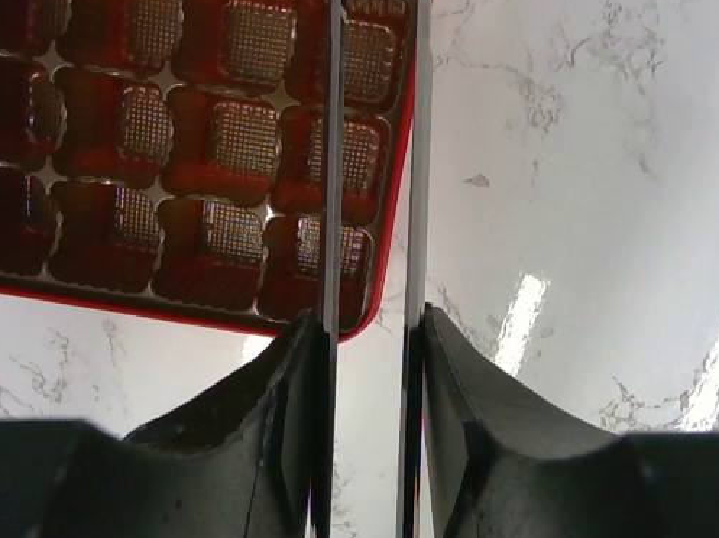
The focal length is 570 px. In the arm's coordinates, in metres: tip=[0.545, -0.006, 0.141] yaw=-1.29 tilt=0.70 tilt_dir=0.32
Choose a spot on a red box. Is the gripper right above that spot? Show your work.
Red box: at (122, 87)
Spot straight below the gripper: (377, 263)
Gap right in the picture ≈ -0.101 m
Gap up in the picture ≈ 0.068 m
Picture right, in the arm's axes = (cos(yaw), sin(yaw)) = (cos(-1.29), sin(-1.29)) = (0.277, -0.961)
Picture up, in the arm's axes = (-sin(yaw), cos(yaw)) = (0.961, 0.277)
Move = gap right × picture right + gap up × picture up = -0.101 × (0.277, -0.961) + 0.068 × (0.961, 0.277) = (0.037, 0.116) m
New position = tip + move = (0.545, -0.006) + (0.037, 0.116) = (0.582, 0.110) m
Length of the move = √(0.037² + 0.116²) = 0.122 m
Lined up (within 0.02 m)? 0.122 ≥ 0.02, so no
